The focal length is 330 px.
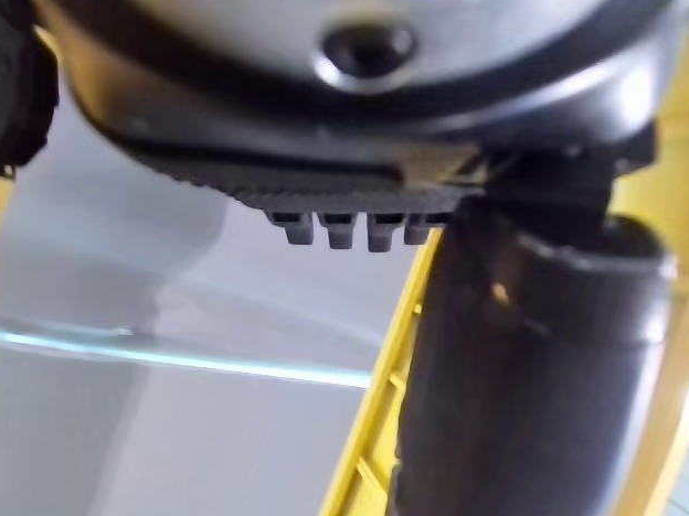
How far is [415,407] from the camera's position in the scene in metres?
0.06

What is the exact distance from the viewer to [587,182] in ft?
0.16

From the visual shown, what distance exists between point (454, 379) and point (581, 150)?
0.04m

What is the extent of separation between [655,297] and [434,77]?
0.122 feet

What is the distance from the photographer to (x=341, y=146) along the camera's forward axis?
0.175ft

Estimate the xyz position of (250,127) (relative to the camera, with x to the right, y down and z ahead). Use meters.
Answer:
(-0.014, -0.020, 0.052)

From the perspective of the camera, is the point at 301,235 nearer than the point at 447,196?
No

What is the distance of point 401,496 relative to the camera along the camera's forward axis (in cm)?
6.3

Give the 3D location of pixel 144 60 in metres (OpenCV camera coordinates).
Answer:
(-0.025, -0.025, 0.045)

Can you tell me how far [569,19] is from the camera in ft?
0.13

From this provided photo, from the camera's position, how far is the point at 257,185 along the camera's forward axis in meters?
0.06

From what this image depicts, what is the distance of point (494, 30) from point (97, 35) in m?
0.05

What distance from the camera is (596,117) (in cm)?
4.7

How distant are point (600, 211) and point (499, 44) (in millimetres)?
25

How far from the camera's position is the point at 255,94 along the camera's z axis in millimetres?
49

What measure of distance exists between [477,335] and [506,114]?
0.103ft

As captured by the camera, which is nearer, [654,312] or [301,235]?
[654,312]

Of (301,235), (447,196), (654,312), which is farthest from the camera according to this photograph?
(301,235)

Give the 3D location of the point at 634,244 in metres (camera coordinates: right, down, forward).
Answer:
(0.033, -0.002, 0.036)

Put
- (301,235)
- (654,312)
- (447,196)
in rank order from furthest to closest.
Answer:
(301,235), (447,196), (654,312)

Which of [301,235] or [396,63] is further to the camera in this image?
[301,235]

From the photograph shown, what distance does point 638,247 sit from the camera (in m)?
0.04

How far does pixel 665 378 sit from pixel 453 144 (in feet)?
0.81
